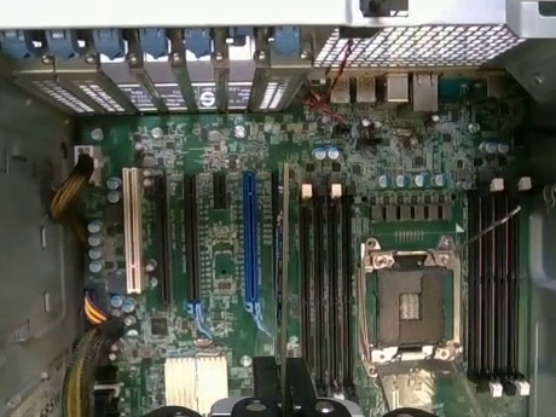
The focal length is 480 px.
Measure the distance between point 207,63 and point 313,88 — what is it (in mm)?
119

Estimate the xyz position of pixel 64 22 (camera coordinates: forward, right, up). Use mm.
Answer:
(179, -82, 72)

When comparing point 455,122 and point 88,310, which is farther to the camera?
point 455,122

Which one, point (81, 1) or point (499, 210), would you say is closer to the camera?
point (81, 1)

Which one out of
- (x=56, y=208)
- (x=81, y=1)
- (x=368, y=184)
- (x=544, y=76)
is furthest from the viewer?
(x=368, y=184)

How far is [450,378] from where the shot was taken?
1.168 ft

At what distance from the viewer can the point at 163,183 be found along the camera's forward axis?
1.064 ft

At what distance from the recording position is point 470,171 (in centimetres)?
35.9

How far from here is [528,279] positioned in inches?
14.31

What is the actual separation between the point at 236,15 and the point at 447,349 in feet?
0.930

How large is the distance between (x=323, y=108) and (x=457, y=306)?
176 mm

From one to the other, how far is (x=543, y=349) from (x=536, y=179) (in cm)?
12.3

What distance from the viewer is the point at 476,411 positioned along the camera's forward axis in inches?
14.14

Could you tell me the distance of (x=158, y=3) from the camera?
7.23 inches

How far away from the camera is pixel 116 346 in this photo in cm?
32.6

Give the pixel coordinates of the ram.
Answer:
[284,278]

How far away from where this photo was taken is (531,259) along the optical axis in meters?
0.363

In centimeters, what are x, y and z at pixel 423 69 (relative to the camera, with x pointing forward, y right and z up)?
(32.2, 9.5, 9.1)

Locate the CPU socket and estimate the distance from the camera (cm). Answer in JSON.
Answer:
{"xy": [410, 306], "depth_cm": 35.3}
